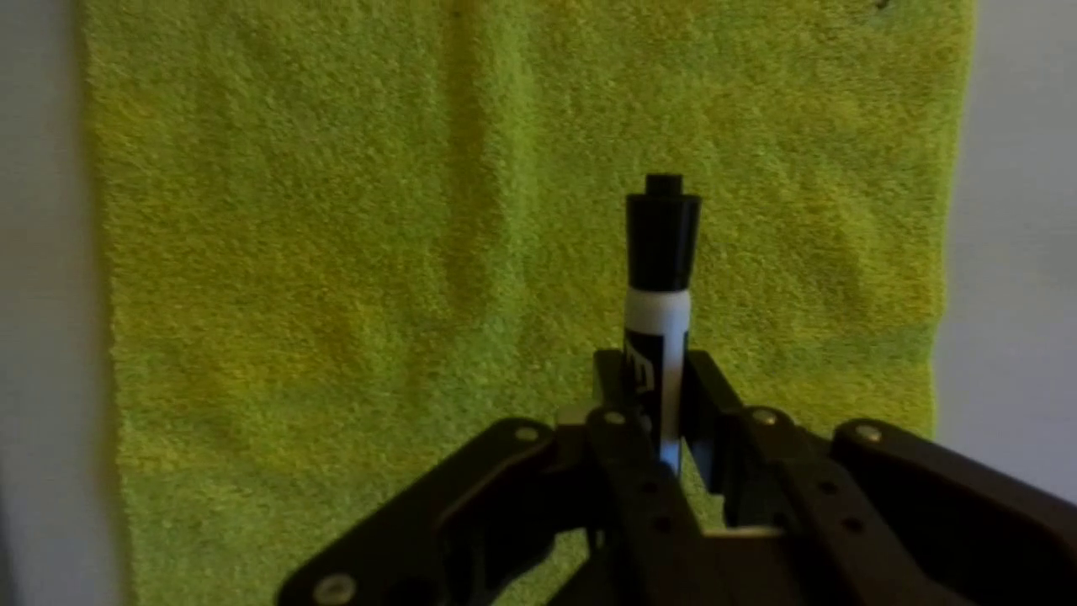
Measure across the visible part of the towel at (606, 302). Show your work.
Actual size ≈ 31.1 cm
Edges: (111, 302), (943, 302)
Size in the image = 943 − 111 = 832 px
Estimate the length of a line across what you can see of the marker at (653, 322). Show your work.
Actual size ≈ 1.6 cm
Edges: (624, 320), (688, 325)
Size in the image = √((688 − 624)² + (325 − 320)²) = 64 px
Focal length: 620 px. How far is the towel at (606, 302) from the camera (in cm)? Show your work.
Depth = focal length × actual size ÷ size in the image = 620 × 31.1 ÷ 832 = 23.2 cm
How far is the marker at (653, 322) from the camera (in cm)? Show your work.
Depth = focal length × actual size ÷ size in the image = 620 × 1.6 ÷ 64 = 15.5 cm
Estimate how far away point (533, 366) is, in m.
0.23
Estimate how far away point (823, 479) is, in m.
0.10
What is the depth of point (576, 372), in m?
0.23
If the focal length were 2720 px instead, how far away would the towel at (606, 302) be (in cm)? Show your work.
Depth = focal length × actual size ÷ size in the image = 2720 × 31.1 ÷ 832 = 101.7 cm
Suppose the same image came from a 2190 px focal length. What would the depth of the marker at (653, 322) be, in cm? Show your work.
Depth = focal length × actual size ÷ size in the image = 2190 × 1.6 ÷ 64 = 54.8 cm
